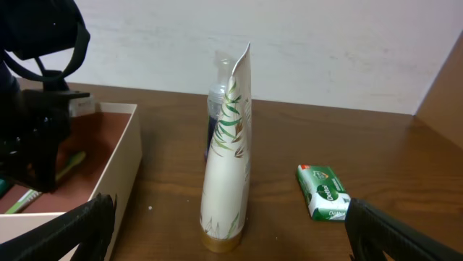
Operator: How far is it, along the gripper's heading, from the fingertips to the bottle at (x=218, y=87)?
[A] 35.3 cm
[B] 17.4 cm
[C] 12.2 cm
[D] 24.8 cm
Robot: [D] 24.8 cm
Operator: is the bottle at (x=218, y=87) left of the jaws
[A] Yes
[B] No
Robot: [A] Yes
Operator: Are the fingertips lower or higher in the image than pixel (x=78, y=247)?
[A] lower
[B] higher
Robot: [B] higher
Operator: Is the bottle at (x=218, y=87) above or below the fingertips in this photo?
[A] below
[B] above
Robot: [B] above
